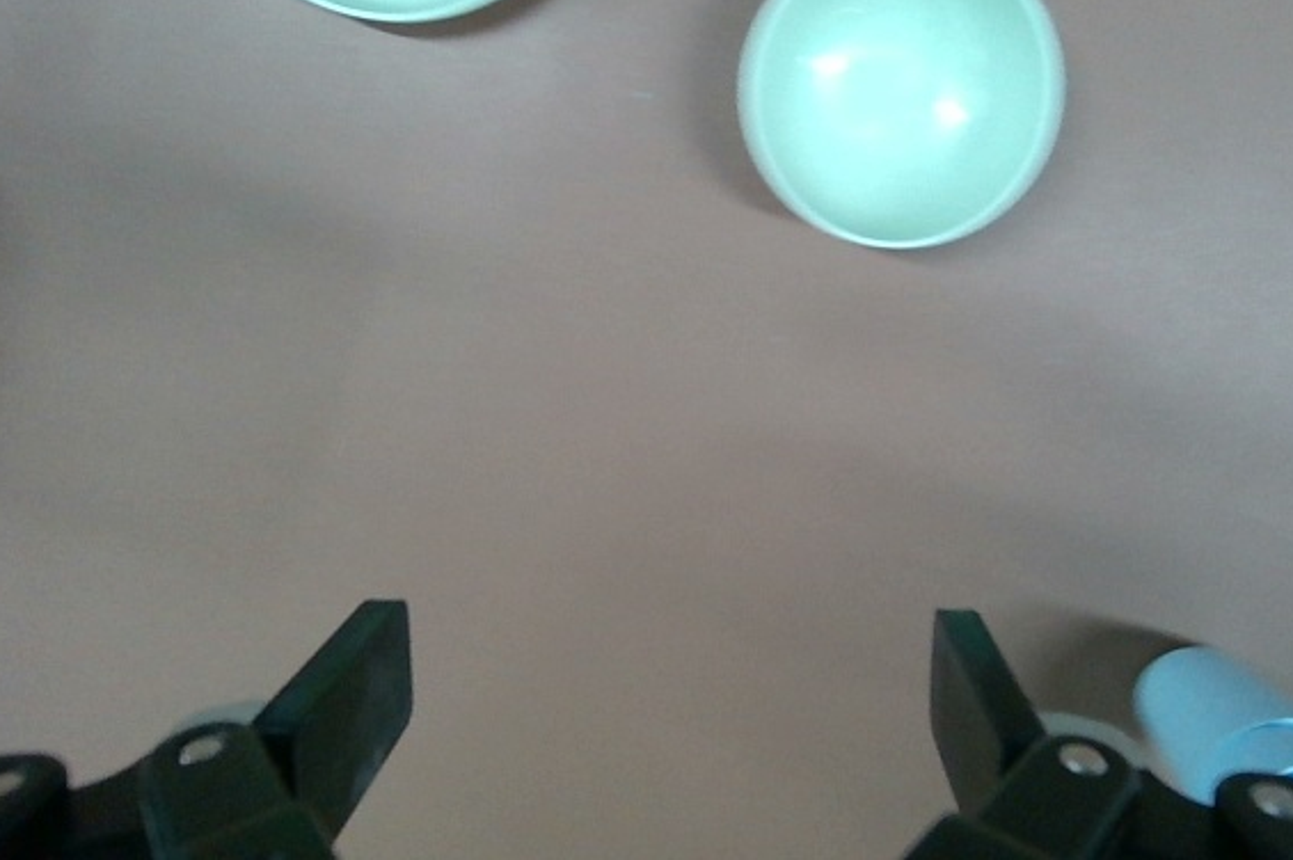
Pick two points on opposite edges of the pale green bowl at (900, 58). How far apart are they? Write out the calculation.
Real size ~ 14.1 cm
Edges: (740, 89), (1063, 89)
Apparent size = 1063 - 740 = 323 px
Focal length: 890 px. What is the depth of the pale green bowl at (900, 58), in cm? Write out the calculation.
Depth = focal length * real size / apparent size = 890 * 14.1 / 323 = 38.9 cm
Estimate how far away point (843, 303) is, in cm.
45.4
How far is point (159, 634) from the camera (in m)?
0.49
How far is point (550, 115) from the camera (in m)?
0.44
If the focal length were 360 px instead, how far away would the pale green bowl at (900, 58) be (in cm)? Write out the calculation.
Depth = focal length * real size / apparent size = 360 * 14.1 / 323 = 15.7 cm
